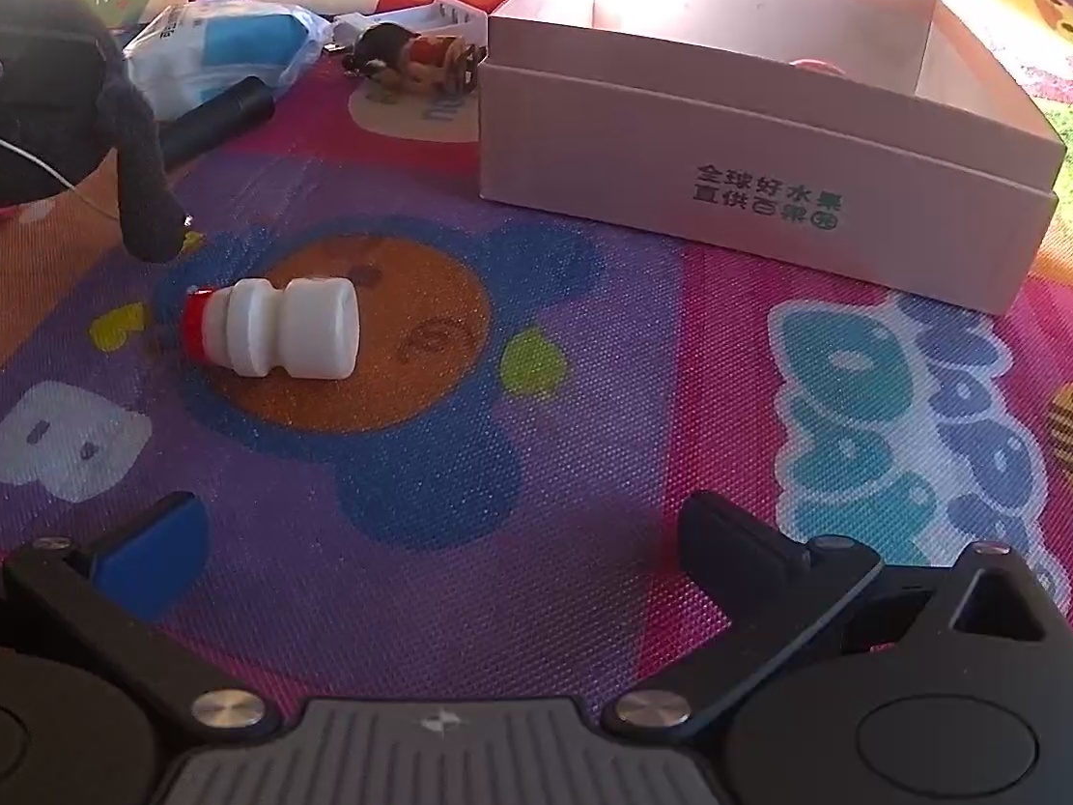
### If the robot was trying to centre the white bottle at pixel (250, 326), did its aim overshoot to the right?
Yes

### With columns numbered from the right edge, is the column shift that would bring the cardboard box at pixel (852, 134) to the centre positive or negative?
Positive

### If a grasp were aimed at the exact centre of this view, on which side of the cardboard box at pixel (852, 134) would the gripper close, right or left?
Left

